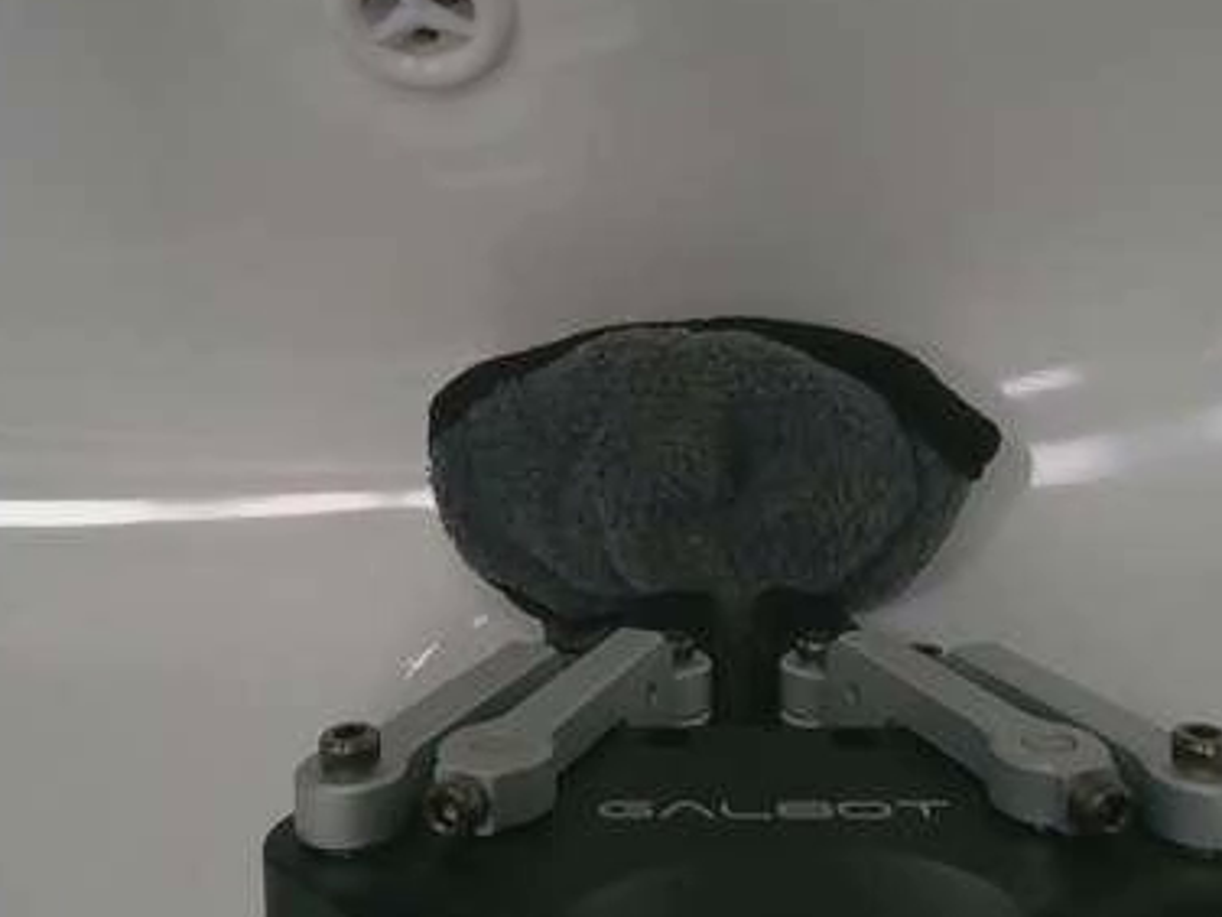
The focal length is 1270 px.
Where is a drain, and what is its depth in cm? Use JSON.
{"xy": [417, 4], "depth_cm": 18.3}
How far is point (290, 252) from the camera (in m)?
0.225
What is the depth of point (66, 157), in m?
0.220
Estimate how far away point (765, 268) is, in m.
0.209
